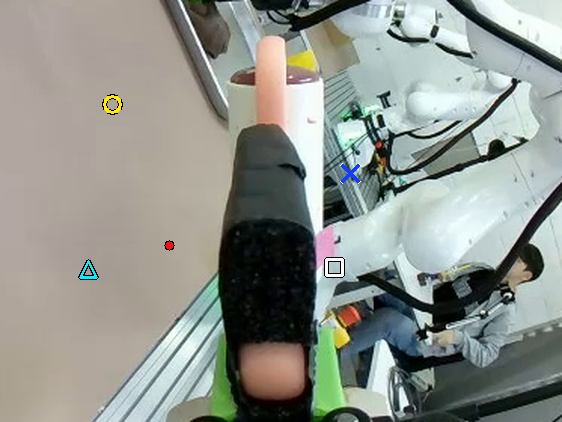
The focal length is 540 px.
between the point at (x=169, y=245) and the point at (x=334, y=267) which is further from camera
The point at (x=334, y=267)
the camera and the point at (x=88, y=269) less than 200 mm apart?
No
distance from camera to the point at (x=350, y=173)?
Approx. 2245 mm
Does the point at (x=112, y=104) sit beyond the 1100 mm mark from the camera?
No
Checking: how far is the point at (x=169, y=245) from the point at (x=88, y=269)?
Approx. 137 mm
